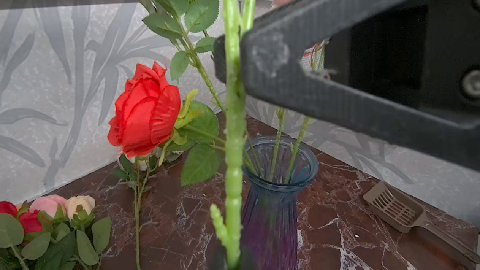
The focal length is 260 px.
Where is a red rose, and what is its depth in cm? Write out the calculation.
Pixel: (146, 111)
Edge pixels: (124, 153), (165, 78)
Size in pixels = √((165 - 124)² + (153 - 78)²) = 85 px
True size ≈ 6.9 cm
Distance = focal length × true size / size in pixels = 260 × 6.9 / 85 = 21.1 cm
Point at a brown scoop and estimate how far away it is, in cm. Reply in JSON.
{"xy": [396, 212], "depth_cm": 54.5}
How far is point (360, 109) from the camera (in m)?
0.07
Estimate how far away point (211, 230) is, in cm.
49.0
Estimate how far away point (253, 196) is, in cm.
34.1
